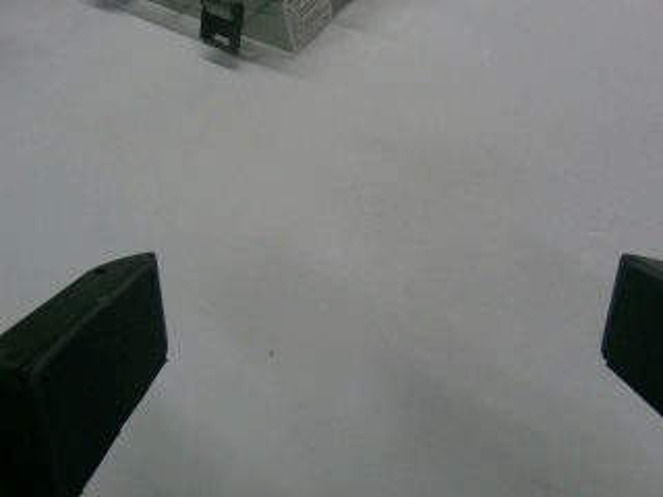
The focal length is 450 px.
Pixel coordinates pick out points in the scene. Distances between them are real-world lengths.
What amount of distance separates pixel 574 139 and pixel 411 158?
0.071 metres

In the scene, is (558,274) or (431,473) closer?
(431,473)

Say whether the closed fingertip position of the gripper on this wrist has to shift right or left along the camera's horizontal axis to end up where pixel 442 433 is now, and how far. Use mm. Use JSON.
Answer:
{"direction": "right", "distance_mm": 25}

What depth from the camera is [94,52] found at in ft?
0.906

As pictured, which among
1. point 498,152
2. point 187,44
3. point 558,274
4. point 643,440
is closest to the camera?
point 643,440

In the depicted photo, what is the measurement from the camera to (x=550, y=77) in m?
0.212

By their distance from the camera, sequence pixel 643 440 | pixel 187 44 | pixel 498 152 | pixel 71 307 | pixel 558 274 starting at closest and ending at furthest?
1. pixel 71 307
2. pixel 643 440
3. pixel 558 274
4. pixel 498 152
5. pixel 187 44

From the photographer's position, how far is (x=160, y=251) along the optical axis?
198 millimetres

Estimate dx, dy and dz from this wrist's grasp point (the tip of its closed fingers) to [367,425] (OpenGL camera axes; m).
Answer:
(0.001, -0.053, -0.038)

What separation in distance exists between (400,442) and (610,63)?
0.652 ft

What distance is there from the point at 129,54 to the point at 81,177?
0.091 m

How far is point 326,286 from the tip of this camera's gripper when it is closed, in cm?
6.7

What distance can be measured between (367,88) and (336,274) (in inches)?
4.09

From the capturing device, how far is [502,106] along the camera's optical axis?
0.208 metres

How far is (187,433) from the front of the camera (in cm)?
15.8

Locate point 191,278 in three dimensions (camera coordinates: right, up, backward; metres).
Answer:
(-0.058, -0.013, -0.189)

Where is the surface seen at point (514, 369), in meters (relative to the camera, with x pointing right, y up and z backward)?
(0.062, -0.041, -0.152)

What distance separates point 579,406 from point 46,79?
0.319m

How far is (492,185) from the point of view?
0.188 meters

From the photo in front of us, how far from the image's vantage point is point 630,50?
8.40 inches

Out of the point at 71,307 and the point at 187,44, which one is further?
the point at 187,44

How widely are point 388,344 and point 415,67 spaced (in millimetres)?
145

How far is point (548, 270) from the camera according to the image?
16.7 cm

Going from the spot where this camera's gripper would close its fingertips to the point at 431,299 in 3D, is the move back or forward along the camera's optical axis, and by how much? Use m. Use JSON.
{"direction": "forward", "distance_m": 0.056}

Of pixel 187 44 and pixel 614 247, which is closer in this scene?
pixel 614 247

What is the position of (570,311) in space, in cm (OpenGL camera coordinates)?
(8.5, -2.2, -15.8)

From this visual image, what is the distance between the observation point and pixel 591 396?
0.144 m
